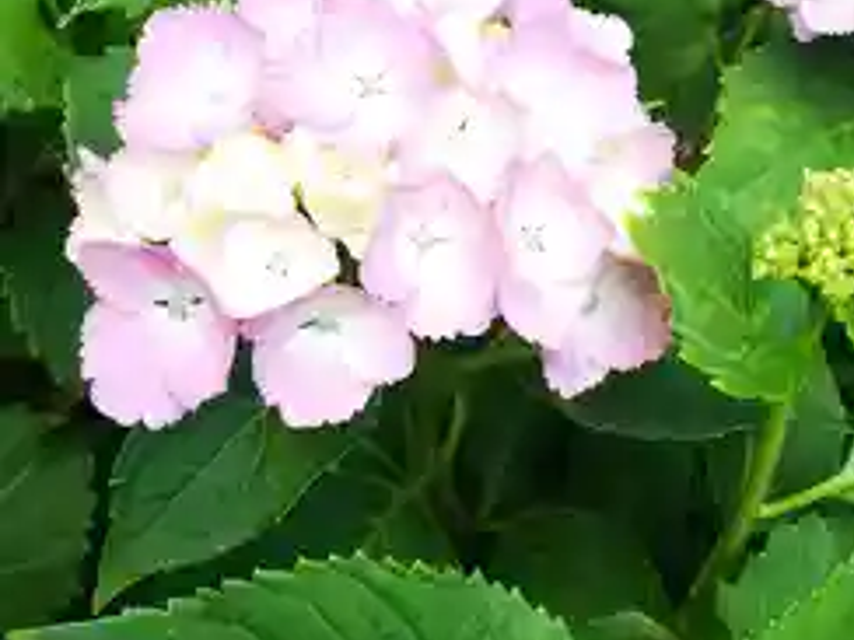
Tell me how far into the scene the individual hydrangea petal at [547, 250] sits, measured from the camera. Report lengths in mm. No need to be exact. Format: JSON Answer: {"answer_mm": 891}
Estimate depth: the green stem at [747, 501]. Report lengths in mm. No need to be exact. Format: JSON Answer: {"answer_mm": 933}
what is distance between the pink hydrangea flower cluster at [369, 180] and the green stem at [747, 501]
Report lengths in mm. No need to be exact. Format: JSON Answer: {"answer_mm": 131}
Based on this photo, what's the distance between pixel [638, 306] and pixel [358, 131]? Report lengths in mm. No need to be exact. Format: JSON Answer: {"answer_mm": 85}
